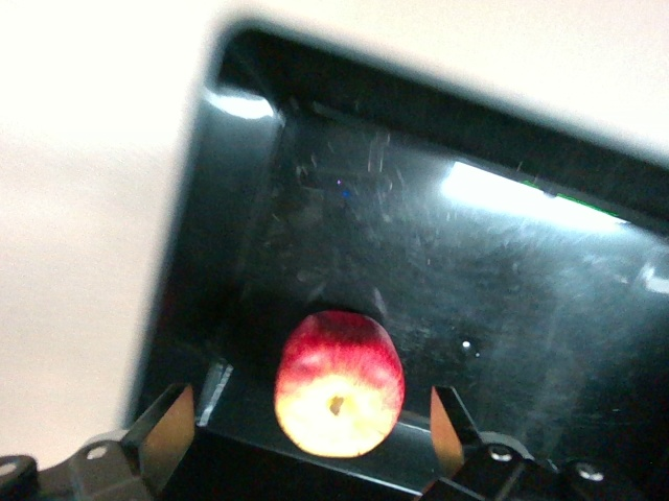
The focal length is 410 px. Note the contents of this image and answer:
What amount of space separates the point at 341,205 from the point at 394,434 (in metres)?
0.15

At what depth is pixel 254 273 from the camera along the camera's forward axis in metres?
0.25

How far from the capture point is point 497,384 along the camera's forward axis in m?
0.26

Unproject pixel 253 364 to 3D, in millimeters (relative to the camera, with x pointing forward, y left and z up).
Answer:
(259, 54, -70)

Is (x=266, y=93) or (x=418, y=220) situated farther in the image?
(x=418, y=220)

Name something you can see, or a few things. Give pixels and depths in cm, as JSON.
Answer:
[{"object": "apple", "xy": [339, 383], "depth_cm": 18.7}, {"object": "box", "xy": [417, 239], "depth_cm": 24.1}]

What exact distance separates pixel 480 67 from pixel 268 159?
12.9 cm

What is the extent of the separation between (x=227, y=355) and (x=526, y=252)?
0.641ft

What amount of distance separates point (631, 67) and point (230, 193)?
226 mm

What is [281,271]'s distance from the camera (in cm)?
24.7

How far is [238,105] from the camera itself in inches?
6.58

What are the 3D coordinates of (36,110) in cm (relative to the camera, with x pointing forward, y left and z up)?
(23.6, 17.8, 8.5)

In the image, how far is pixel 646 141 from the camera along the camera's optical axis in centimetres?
22.7

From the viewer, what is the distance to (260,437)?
0.884 feet

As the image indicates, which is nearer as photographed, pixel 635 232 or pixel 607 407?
pixel 635 232

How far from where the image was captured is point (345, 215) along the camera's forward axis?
0.787 feet

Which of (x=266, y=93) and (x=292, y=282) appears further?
(x=292, y=282)

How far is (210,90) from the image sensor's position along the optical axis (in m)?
0.13
